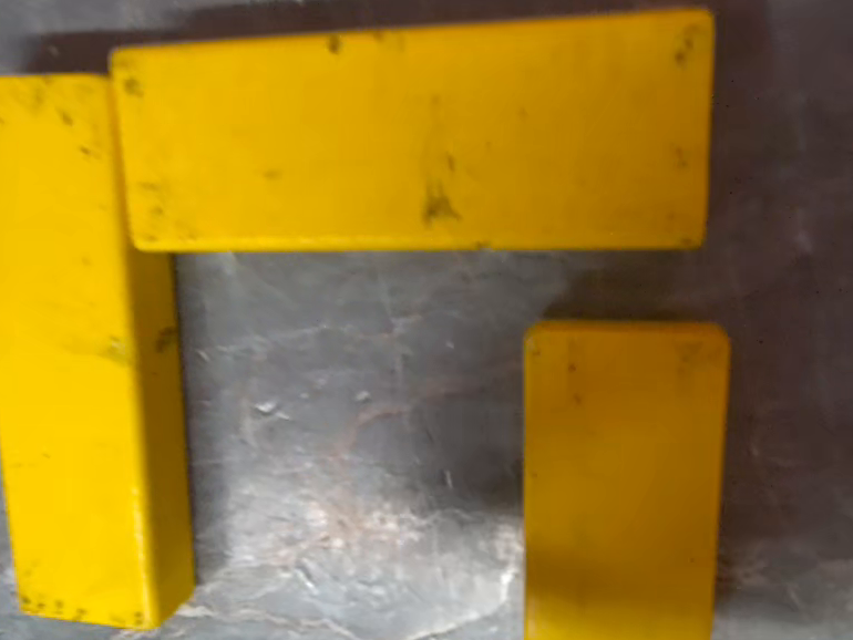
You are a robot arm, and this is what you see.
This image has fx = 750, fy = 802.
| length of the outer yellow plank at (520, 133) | 90 mm |
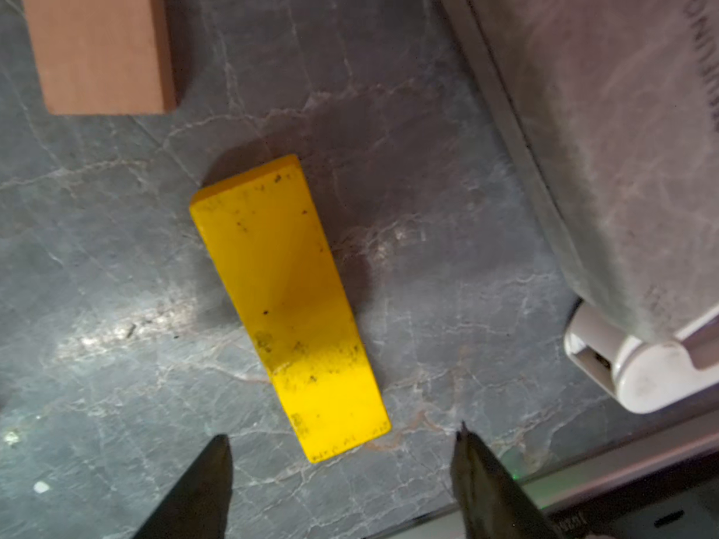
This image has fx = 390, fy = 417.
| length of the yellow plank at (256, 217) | 90 mm |
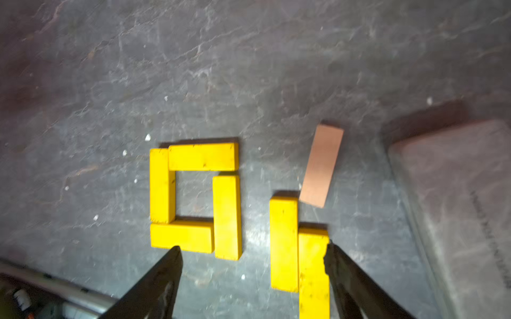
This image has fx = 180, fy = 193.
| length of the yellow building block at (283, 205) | 95 mm |
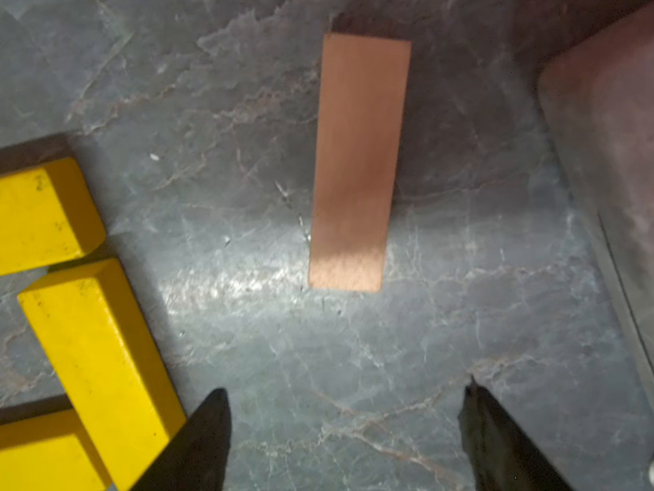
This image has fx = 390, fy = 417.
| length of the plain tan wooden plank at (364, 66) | 75 mm |
